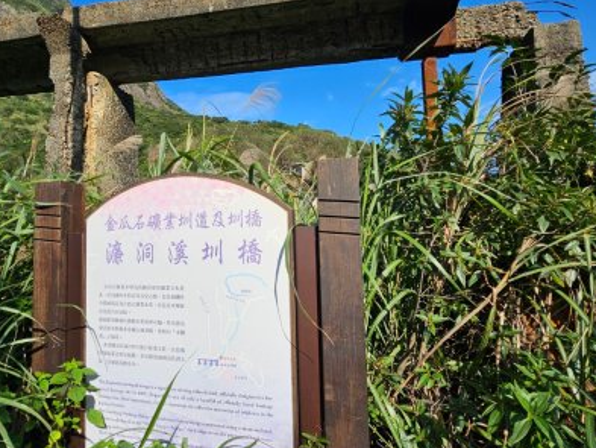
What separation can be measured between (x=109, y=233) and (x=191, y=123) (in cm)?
103

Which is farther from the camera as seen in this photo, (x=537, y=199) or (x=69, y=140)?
(x=69, y=140)

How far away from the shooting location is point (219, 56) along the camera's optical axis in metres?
4.84

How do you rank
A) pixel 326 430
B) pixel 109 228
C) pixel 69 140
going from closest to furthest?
1. pixel 326 430
2. pixel 109 228
3. pixel 69 140

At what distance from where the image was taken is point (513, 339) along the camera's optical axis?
1589 millimetres

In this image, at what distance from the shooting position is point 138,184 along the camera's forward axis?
152 centimetres

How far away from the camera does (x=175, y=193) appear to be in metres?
1.46

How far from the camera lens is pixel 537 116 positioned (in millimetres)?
1930

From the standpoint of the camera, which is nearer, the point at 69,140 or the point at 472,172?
the point at 472,172

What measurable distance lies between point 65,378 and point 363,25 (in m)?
4.12

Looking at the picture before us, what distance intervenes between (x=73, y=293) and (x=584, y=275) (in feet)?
5.72

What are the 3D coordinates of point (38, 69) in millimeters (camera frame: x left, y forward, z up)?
(3154, 5488, 1880)

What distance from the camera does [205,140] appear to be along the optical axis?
2.09 m

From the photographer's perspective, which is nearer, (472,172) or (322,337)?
(322,337)

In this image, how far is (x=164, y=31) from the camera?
461 centimetres

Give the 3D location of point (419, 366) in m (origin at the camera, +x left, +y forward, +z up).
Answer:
(-0.39, 1.56, -0.46)

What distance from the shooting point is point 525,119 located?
1.92m

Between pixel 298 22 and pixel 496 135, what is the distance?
3.17 meters

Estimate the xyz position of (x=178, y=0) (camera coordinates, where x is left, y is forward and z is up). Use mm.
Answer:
(1119, 4275, 2073)

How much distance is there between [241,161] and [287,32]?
304 cm

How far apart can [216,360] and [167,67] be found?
168 inches

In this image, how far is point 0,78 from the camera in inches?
220

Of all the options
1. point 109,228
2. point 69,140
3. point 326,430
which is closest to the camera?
point 326,430
